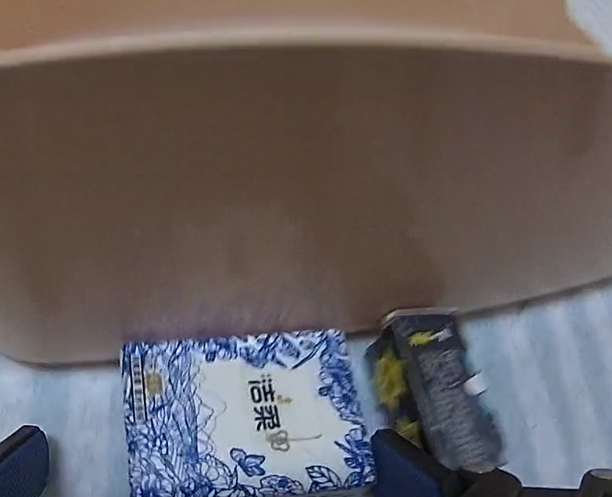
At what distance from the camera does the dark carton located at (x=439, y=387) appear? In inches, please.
Its depth is about 6.2 in.
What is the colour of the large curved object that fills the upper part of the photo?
The large curved object is brown.
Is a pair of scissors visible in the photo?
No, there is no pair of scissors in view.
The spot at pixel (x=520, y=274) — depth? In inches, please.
Roughly 7.1 in.
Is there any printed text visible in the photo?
Yes, there is.
